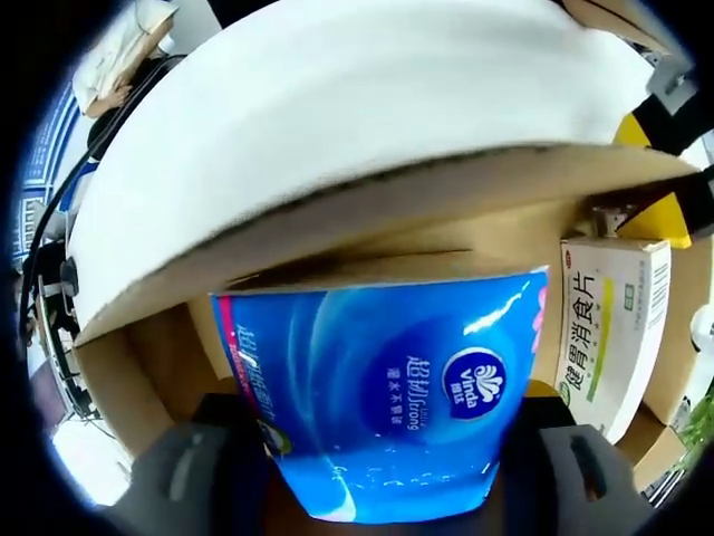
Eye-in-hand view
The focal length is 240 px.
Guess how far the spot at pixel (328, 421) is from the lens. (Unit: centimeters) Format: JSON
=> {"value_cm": 6.1}
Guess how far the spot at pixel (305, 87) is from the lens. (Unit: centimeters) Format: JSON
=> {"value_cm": 9.7}
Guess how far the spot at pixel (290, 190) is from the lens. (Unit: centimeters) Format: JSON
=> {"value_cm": 10.8}
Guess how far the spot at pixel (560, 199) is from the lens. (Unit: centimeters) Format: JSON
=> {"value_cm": 9.7}
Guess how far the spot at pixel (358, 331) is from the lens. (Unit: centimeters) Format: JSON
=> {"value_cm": 5.7}
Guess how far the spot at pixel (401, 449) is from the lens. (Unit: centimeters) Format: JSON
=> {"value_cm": 6.1}
